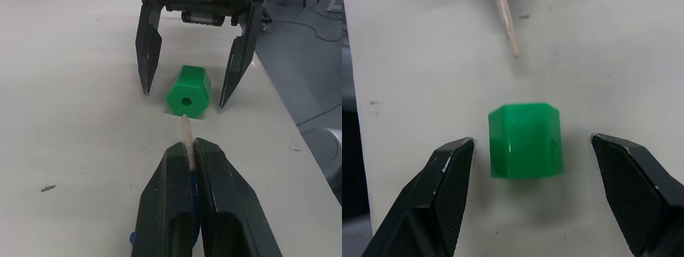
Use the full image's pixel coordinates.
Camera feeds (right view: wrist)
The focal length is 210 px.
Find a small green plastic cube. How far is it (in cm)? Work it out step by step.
Position in the image: (526, 139)
Opposite edges: (524, 103), (527, 178)
Size in pixels = sqrt((527 - 524)^2 + (178 - 103)^2) = 75 px
Physical size: about 2.9 cm
Depth = focal length * physical size / size in pixels = 210 * 2.9 / 75 = 8.1 cm
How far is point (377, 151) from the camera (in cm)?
10.8
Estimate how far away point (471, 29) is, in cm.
11.7
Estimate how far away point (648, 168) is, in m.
0.065
